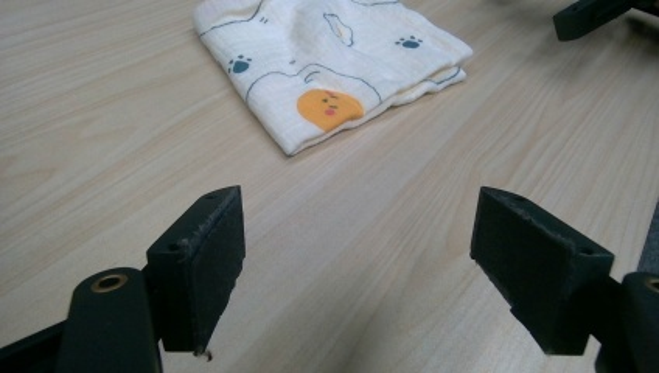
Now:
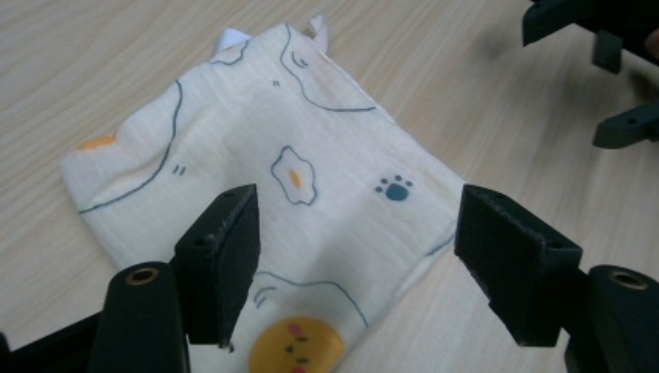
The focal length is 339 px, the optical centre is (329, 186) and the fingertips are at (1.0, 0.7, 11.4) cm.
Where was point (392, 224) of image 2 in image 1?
[405, 59]
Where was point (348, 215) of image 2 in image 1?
[375, 53]
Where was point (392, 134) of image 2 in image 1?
[410, 15]
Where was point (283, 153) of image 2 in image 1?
[333, 18]
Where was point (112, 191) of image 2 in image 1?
[224, 20]
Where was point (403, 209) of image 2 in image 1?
[414, 52]
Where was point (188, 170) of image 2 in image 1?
[270, 21]
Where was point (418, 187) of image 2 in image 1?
[427, 42]
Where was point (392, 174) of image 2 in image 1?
[408, 36]
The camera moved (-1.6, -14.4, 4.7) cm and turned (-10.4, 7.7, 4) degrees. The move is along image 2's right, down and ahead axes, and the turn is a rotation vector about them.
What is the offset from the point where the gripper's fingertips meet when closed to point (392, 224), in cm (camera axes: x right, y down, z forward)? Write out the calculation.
Match in image 1: (405, 59)
Lens distortion: small
Without the rotation = (405, 59) rotated by (10.4, -7.7, -4) degrees = (351, -18)
Disparity in y = -18 - 224 = -242 px
Pixels from centre = -18 - 186 = -204 px
Depth = (focal length * move down - pixels from centre * move ahead) / disparity = (339 * (-14.4) - (-204) * 4.7) / (-242) = (-4881.6 - (-958.8)) / (-242) = -3922.8 / (-242) = 16.2 cm
Right of the camera = (x - centre x) * depth / focal length = (392 - 329) * 16.2 / 339 = 3.0 cm
Down from the camera = (y - centre y) * depth / focal length = (224 - 186) * 16.2 / 339 = 1.8 cm
From the fingertips = (right, down, depth) - fingertips = (3.0, 1.8, 16.2) - (1.0, 0.7, 11.4) = (2.0, 1.1, 4.8) cm
Between the fingers? no
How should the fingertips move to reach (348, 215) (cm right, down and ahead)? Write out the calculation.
Match in image 1: (375, 53)
Lens distortion: small
Without the rotation = (375, 53) rotated by (10.4, -7.7, -4) degrees = (319, -25)
Disparity in y = -25 - 215 = -240 px
Pixels from centre = -25 - 186 = -211 px
Depth = (focal length * move down - pixels from centre * move ahead) / disparity = (339 * (-14.4) - (-211) * 4.7) / (-240) = (-4881.6 - (-991.7)) / (-240) = -3889.9 / (-240) = 16.2 cm
Right of the camera = (x - centre x) * depth / focal length = (348 - 329) * 16.2 / 339 = 0.9 cm
Down from the camera = (y - centre y) * depth / focal length = (215 - 186) * 16.2 / 339 = 1.4 cm
From the fingertips = (right, down, depth) - fingertips = (0.9, 1.4, 16.2) - (1.0, 0.7, 11.4) = (-0.1, 0.7, 4.8) cm
Between the fingers? no
